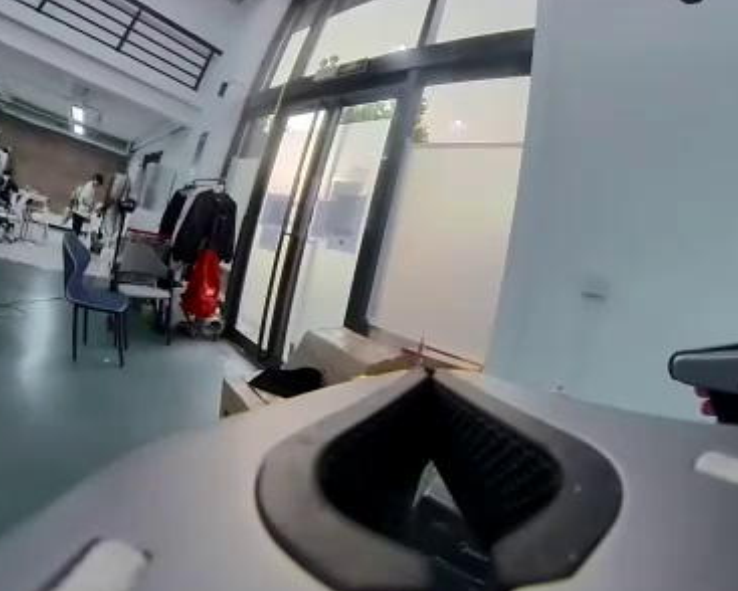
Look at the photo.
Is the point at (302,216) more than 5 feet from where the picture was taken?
yes
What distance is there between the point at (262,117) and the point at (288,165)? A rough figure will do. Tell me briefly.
About 4 feet.
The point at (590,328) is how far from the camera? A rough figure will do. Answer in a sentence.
It's about 3 feet away.
